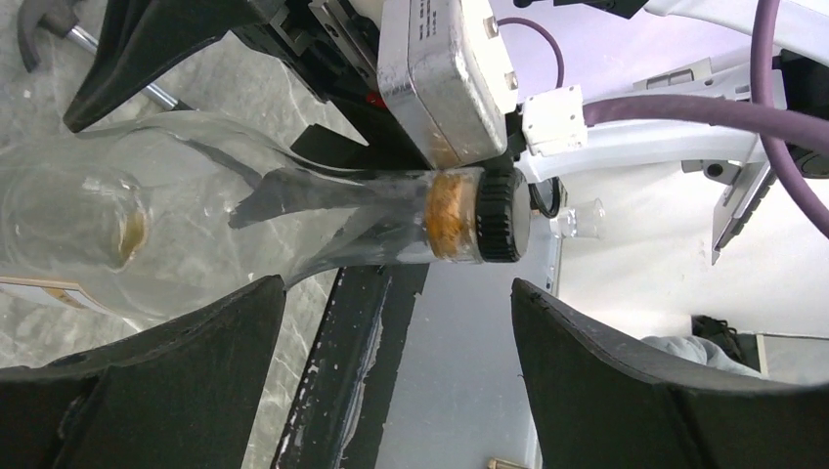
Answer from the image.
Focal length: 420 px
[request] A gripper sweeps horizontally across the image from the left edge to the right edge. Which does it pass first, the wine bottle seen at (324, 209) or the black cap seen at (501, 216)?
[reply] the wine bottle
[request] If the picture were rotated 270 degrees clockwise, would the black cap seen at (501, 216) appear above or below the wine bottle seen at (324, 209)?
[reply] above
